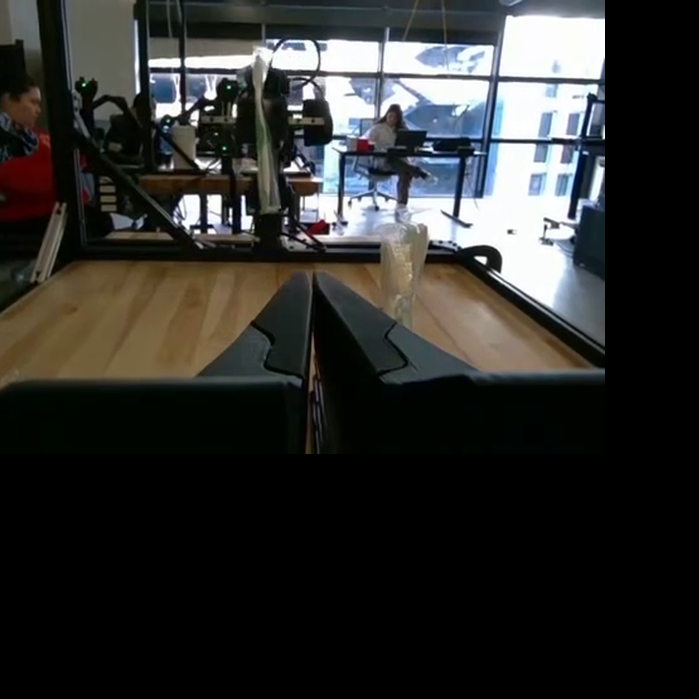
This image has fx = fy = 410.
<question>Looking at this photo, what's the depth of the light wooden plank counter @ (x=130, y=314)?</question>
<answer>Roughly 0.54 meters</answer>
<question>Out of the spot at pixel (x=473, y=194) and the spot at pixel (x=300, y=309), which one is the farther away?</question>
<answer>The spot at pixel (x=473, y=194)</answer>
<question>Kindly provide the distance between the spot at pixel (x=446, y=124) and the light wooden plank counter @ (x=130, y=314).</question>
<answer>Roughly 4.59 meters</answer>
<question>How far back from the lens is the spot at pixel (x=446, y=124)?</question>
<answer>Roughly 4.56 meters</answer>
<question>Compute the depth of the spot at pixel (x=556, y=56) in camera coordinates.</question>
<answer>Roughly 4.35 meters</answer>
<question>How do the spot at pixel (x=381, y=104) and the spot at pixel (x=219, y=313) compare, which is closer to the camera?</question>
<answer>The spot at pixel (x=219, y=313)</answer>
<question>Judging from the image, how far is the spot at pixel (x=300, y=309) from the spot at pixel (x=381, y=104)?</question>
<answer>Roughly 4.74 meters</answer>
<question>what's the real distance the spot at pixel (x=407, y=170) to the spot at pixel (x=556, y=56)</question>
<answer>Roughly 1.97 meters</answer>
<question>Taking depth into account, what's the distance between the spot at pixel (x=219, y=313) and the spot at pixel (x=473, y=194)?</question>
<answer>Roughly 4.67 meters</answer>
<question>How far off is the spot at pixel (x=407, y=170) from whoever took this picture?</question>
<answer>Roughly 4.29 meters</answer>
